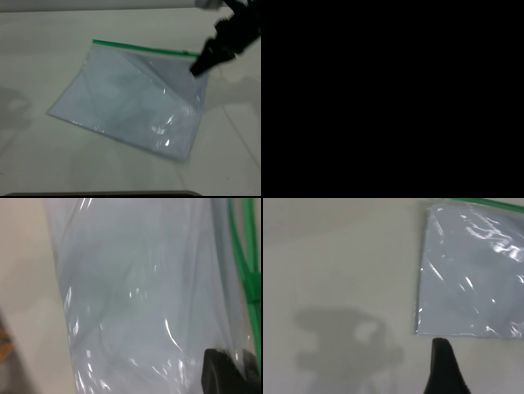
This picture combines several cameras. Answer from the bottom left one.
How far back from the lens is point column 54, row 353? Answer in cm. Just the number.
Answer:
29.5
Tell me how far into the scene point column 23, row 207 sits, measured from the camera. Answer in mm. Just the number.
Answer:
328
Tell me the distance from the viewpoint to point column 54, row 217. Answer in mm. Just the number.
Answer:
302
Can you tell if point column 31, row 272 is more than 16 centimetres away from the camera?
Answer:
yes
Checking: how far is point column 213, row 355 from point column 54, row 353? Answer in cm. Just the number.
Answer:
22.4
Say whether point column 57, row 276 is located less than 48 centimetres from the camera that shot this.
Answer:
yes
